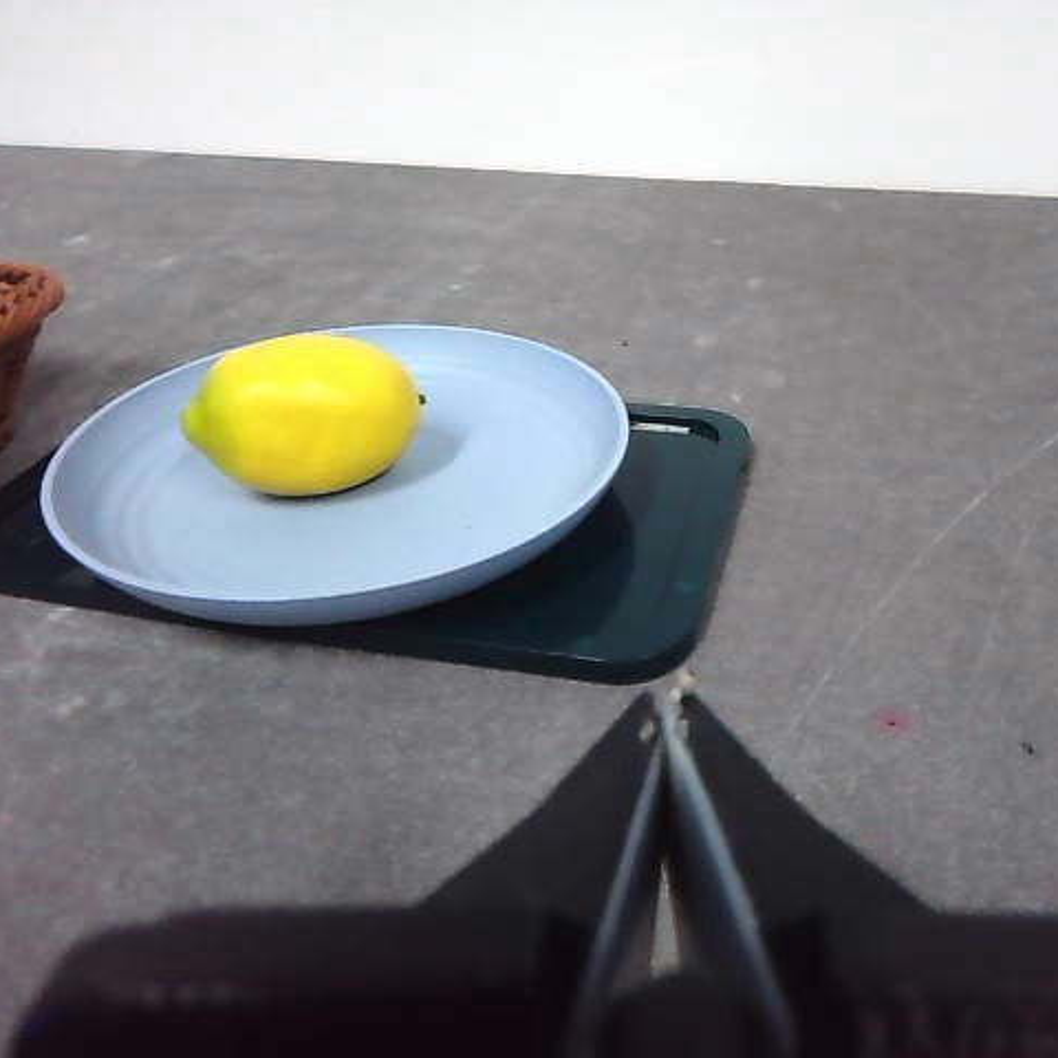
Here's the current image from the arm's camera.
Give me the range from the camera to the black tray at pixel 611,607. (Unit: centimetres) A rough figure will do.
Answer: 32 centimetres
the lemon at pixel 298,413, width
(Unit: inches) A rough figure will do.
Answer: 2 inches
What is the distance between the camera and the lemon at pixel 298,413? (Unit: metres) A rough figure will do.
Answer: 0.33 metres
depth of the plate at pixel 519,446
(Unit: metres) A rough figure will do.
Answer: 0.39 metres
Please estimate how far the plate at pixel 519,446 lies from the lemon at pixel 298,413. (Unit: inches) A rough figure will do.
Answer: 3 inches
